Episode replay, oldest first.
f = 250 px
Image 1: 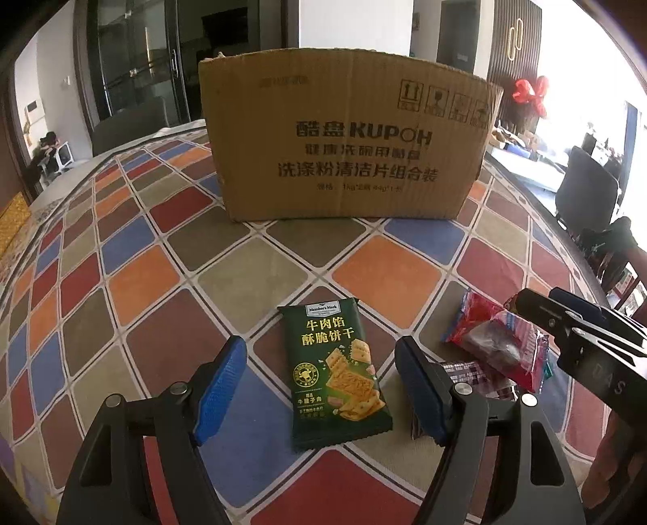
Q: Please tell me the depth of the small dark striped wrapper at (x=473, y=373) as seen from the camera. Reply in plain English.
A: Looking through the camera, the small dark striped wrapper at (x=473, y=373) is about 12.1 centimetres away.
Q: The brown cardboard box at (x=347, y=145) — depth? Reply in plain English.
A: The range from the camera to the brown cardboard box at (x=347, y=145) is 16.3 centimetres.
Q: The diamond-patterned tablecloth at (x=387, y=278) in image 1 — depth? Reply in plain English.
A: The image puts the diamond-patterned tablecloth at (x=387, y=278) in image 1 at a depth of 17.9 centimetres.
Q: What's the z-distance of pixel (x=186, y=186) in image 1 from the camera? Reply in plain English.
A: Pixel (x=186, y=186) in image 1 sits 27.3 centimetres from the camera.
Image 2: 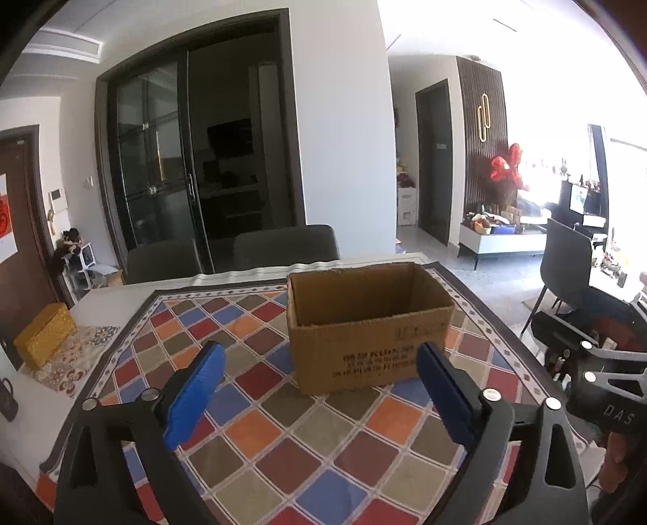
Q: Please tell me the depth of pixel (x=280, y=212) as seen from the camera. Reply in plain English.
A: From the lens, pixel (x=280, y=212) is about 165.1 centimetres away.
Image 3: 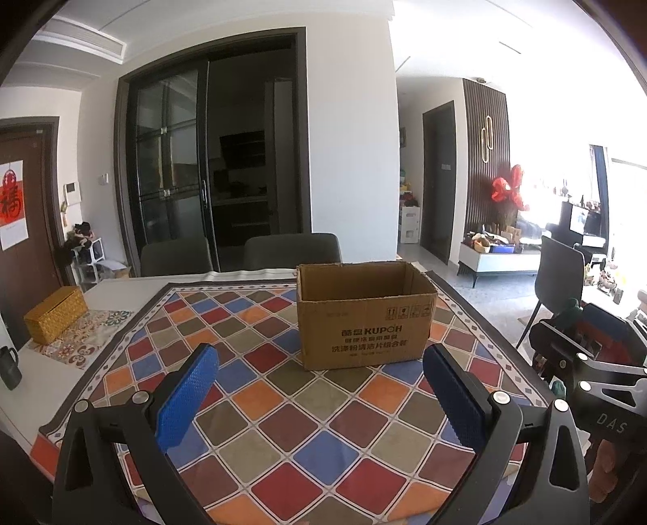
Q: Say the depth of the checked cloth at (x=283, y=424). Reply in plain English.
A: The distance between the lens and the checked cloth at (x=283, y=424) is 31.6 centimetres.
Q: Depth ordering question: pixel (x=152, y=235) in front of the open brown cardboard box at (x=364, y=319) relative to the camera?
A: no
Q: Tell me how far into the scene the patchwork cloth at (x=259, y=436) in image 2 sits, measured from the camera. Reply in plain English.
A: The camera sees the patchwork cloth at (x=259, y=436) in image 2 at a depth of 29.4 centimetres.
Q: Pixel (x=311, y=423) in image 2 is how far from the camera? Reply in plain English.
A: The distance from the camera to pixel (x=311, y=423) in image 2 is 31.4 centimetres.
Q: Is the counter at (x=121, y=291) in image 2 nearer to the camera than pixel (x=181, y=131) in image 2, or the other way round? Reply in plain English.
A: In the depth comparison of pixel (x=181, y=131) in image 2 and the counter at (x=121, y=291) in image 2, the closer one is the counter at (x=121, y=291) in image 2.
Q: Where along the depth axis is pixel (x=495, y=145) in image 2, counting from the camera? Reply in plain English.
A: The depth of pixel (x=495, y=145) in image 2 is 192.1 centimetres.
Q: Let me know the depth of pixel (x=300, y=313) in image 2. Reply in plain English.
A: Pixel (x=300, y=313) in image 2 lies at roughly 44.9 centimetres from the camera.
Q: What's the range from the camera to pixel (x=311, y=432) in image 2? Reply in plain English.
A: Measured from the camera, pixel (x=311, y=432) in image 2 is 30.0 centimetres away.
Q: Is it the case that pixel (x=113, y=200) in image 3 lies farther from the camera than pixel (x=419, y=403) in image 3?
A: yes
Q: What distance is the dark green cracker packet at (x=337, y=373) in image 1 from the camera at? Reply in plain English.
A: The camera sees the dark green cracker packet at (x=337, y=373) in image 1 at a depth of 12.4 centimetres.
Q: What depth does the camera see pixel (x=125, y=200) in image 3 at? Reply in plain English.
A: Pixel (x=125, y=200) in image 3 sits 146.1 centimetres from the camera.
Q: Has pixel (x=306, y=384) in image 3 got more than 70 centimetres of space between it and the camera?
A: no
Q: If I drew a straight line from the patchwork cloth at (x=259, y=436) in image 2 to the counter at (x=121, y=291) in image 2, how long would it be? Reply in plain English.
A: The distance from the patchwork cloth at (x=259, y=436) in image 2 to the counter at (x=121, y=291) in image 2 is 83.9 centimetres.
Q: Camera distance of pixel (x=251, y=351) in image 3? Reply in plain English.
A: The camera sees pixel (x=251, y=351) in image 3 at a depth of 47.3 centimetres.
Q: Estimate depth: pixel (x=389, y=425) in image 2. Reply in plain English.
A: Seen from the camera, pixel (x=389, y=425) in image 2 lies at a depth of 29.9 centimetres.
